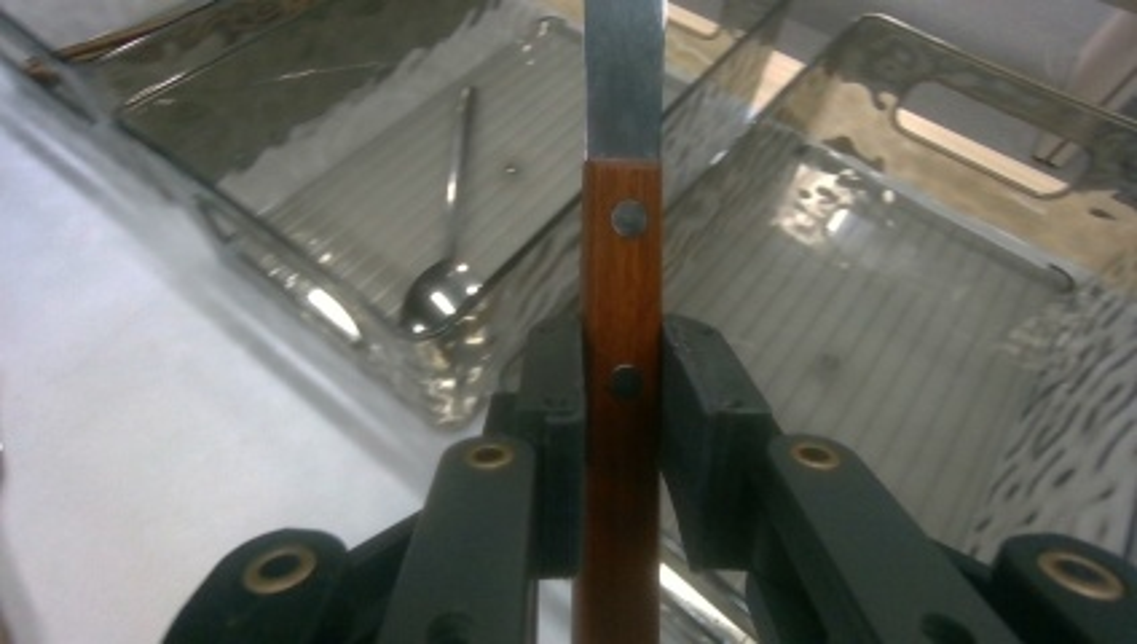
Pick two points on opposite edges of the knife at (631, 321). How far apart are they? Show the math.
Physical size ≈ 1.1 cm
Edges: (582, 321), (660, 322)
Apparent size = √((660 - 582)² + (322 - 321)²) = 78 px
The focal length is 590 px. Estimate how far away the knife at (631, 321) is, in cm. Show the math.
Distance = focal length · physical size / apparent size = 590 · 1.1 / 78 = 8.3 cm
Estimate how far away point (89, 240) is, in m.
0.268
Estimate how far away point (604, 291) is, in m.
0.085
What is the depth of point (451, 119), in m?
0.323
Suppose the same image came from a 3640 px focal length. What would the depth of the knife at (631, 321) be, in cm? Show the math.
Distance = focal length · physical size / apparent size = 3640 · 1.1 / 78 = 51.3 cm
